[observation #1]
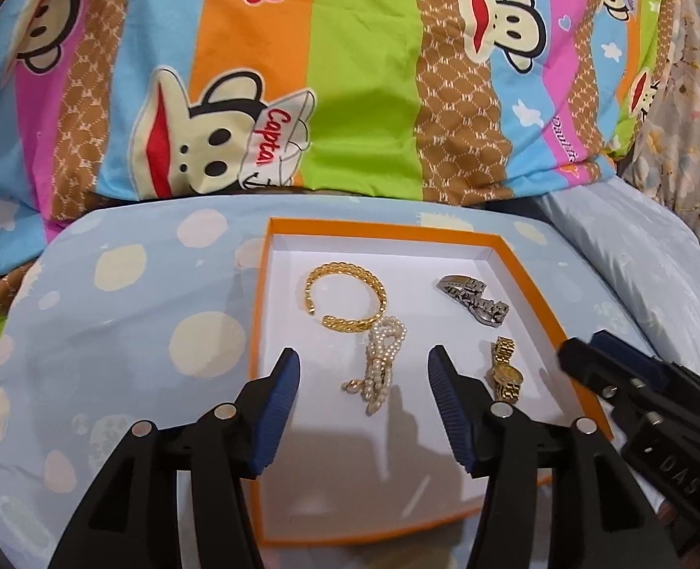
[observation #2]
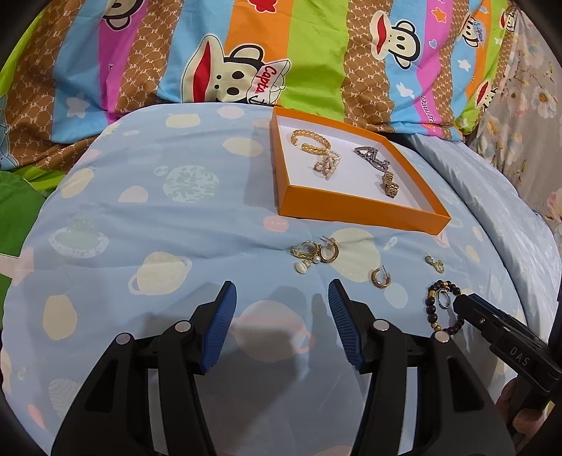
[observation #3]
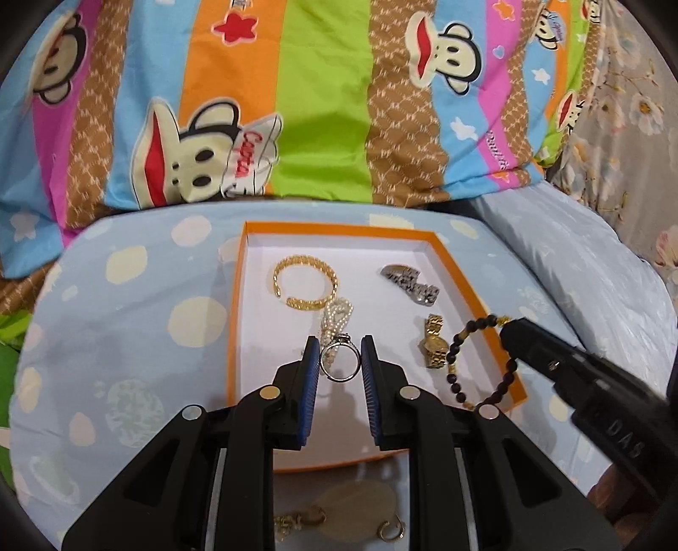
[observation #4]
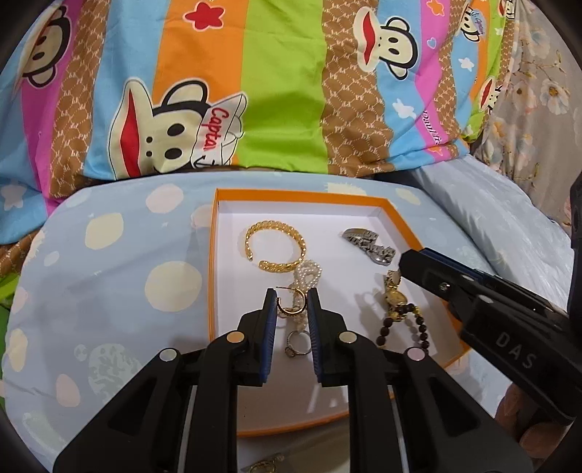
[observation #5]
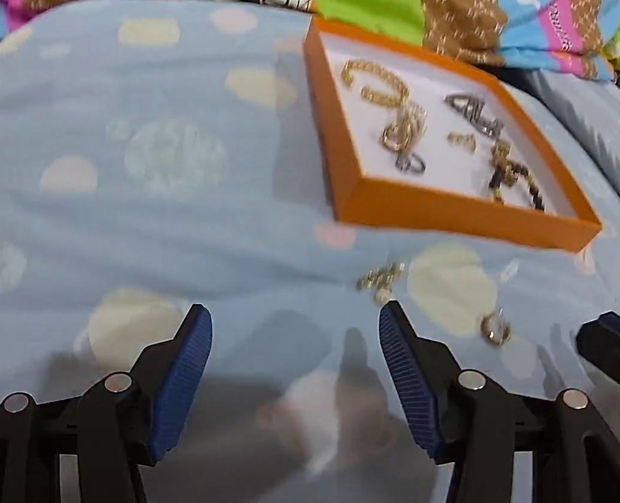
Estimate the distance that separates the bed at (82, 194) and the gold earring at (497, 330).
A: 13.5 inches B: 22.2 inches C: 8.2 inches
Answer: C: 8.2 inches
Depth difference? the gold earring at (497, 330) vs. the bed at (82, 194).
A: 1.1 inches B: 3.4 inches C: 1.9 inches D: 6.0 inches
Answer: A: 1.1 inches
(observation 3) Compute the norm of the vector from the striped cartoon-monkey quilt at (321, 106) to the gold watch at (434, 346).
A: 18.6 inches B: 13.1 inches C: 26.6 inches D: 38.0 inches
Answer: B: 13.1 inches
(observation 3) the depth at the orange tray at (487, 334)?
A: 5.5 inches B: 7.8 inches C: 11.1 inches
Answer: B: 7.8 inches
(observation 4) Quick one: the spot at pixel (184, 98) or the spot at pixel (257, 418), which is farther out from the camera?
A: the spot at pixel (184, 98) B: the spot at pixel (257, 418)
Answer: A: the spot at pixel (184, 98)
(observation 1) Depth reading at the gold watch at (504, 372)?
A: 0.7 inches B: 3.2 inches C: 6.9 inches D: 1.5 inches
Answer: C: 6.9 inches
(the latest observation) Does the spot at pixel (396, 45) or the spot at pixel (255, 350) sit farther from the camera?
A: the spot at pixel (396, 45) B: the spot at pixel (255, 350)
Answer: A: the spot at pixel (396, 45)
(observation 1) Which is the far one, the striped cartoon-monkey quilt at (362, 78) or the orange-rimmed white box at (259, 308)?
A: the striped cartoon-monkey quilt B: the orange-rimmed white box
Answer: A: the striped cartoon-monkey quilt
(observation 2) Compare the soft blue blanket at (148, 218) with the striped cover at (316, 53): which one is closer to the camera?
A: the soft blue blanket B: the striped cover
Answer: A: the soft blue blanket
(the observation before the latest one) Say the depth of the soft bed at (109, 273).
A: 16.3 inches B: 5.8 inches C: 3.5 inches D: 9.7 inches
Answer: B: 5.8 inches
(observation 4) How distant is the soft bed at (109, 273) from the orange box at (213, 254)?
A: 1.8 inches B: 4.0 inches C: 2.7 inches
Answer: B: 4.0 inches
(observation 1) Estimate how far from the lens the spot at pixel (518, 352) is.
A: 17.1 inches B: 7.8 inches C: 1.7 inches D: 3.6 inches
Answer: B: 7.8 inches
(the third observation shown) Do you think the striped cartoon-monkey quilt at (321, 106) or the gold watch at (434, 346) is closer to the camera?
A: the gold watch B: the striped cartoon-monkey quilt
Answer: A: the gold watch
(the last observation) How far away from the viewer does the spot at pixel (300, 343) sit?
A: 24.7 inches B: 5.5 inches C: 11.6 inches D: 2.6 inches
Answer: B: 5.5 inches
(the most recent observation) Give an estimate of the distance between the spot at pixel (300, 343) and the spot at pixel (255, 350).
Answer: 0.7 inches
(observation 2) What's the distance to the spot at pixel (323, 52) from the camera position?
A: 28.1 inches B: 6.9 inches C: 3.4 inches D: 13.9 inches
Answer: D: 13.9 inches
